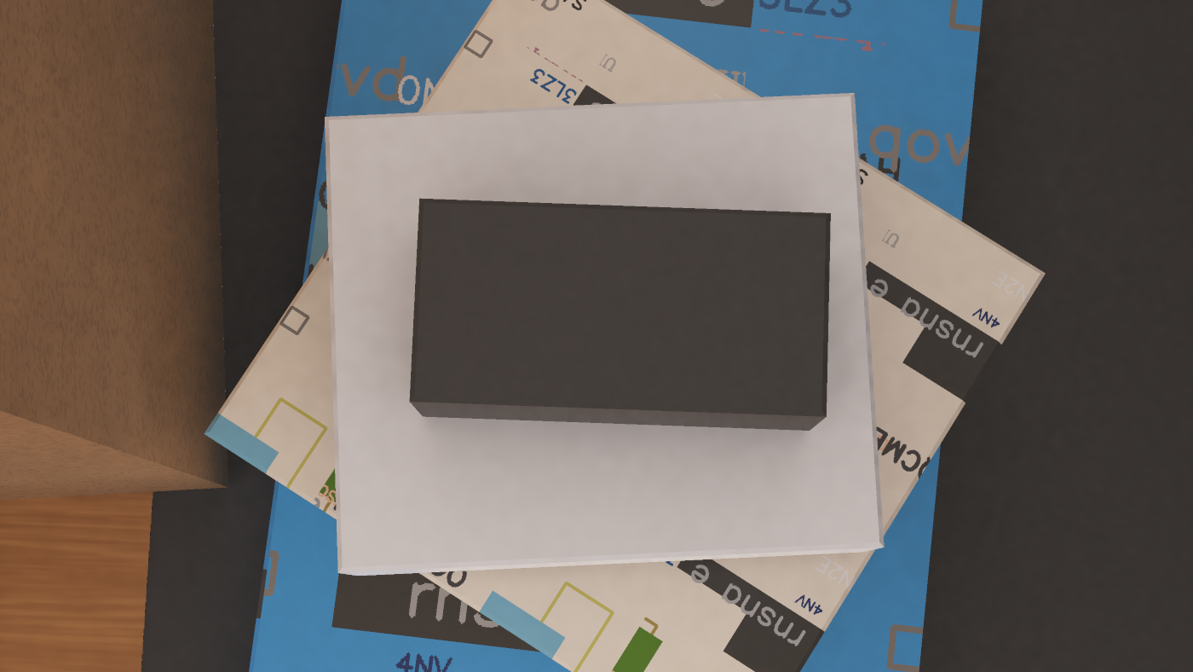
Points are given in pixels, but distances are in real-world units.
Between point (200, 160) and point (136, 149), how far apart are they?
0.063 m

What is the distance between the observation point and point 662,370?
30.3cm

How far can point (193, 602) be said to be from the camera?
1.426 feet

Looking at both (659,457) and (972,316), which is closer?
(659,457)

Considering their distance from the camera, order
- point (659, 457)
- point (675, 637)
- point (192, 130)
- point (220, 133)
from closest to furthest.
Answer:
1. point (659, 457)
2. point (675, 637)
3. point (192, 130)
4. point (220, 133)

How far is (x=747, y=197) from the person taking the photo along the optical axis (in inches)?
13.10

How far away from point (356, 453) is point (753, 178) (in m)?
0.079

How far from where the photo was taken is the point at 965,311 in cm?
36.0

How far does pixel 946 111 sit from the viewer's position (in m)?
0.426

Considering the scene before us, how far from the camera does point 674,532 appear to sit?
326 millimetres

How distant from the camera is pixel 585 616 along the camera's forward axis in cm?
35.3

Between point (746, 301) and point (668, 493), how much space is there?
3.9cm

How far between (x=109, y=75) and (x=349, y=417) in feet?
0.241

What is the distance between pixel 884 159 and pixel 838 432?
0.112 meters

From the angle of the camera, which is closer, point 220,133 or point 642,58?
point 642,58

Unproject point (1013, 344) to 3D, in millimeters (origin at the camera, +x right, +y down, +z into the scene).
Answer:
(91, 2, 442)

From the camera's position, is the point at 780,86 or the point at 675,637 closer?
the point at 675,637

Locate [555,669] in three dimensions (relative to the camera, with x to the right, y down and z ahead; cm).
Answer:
(-0.8, 6.7, 41.0)

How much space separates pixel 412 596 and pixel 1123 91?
19.1 cm

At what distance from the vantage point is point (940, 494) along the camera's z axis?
1.437ft

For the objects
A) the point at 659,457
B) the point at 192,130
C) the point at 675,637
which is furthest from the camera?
the point at 192,130

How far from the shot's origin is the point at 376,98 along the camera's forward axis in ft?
1.398

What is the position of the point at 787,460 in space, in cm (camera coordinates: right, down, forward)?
(3.1, 2.0, 32.7)
